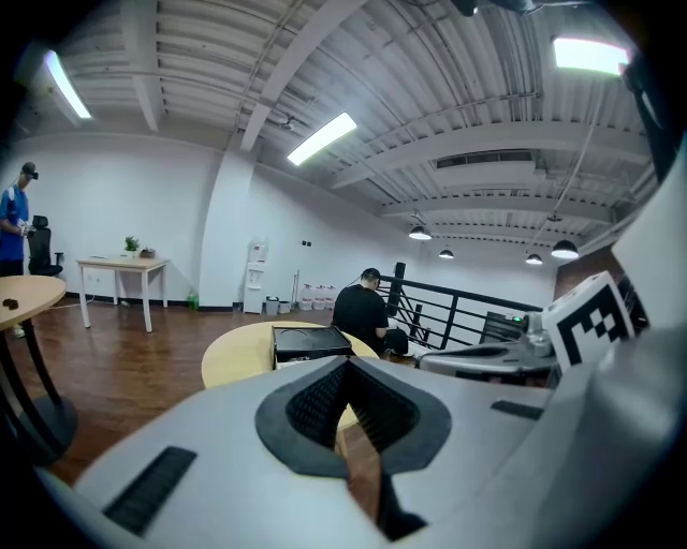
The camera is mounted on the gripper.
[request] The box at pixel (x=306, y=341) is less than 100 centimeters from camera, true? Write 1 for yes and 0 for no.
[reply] 1
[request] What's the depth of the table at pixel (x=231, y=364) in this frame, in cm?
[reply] Close to 36.9 centimeters.
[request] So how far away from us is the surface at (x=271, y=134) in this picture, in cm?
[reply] The camera is 196.1 centimeters from the surface at (x=271, y=134).
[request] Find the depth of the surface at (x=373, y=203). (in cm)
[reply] I'd estimate 399.9 centimeters.
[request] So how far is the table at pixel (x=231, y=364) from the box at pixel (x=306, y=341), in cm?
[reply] Straight line: 23.1 centimeters.
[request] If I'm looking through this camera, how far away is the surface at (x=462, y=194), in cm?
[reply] Close to 279.4 centimeters.
